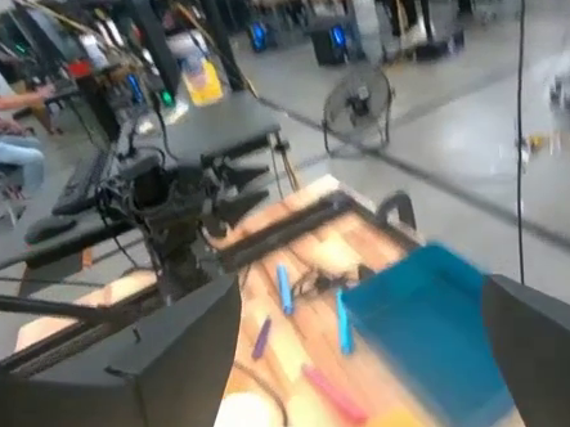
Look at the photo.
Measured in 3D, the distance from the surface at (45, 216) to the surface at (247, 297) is 703 mm.
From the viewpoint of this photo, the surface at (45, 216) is 1167 mm away.
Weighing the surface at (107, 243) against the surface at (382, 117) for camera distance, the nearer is the surface at (107, 243).
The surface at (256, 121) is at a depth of 1160 mm.
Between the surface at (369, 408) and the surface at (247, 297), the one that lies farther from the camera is the surface at (247, 297).
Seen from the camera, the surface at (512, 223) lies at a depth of 1995 mm.
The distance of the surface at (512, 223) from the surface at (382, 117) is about 1567 mm.
